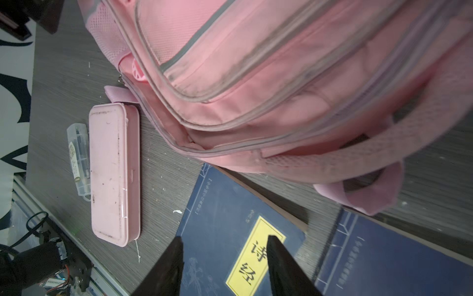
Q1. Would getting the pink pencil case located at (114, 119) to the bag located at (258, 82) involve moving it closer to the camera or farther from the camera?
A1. Closer

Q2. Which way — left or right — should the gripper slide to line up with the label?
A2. Right

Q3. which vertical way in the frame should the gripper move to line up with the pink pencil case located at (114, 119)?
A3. Up

